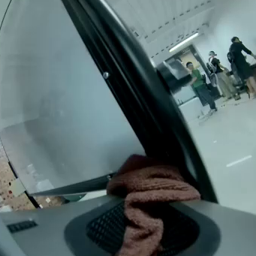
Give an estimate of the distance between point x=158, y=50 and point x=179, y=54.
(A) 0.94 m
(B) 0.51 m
A

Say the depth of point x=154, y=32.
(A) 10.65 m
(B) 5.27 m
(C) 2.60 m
C

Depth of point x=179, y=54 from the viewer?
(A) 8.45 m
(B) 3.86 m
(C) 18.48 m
B

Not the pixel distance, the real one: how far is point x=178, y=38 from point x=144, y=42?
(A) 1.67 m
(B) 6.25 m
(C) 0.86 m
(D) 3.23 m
A

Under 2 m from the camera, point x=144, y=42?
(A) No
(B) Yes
A

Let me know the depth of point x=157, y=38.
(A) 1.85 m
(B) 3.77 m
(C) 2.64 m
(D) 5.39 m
C

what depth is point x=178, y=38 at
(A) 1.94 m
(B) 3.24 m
B

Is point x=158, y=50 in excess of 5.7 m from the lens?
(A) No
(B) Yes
A

